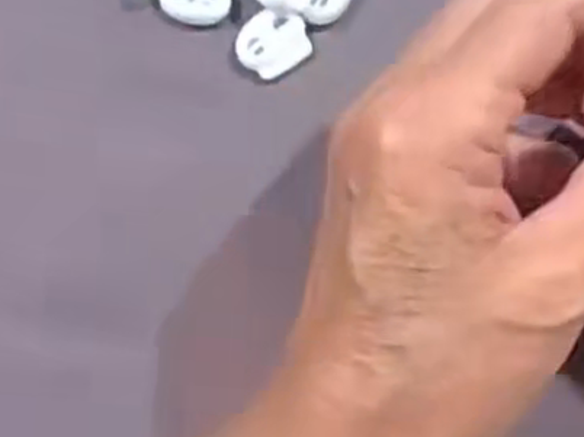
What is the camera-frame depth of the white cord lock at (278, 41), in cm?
29.2
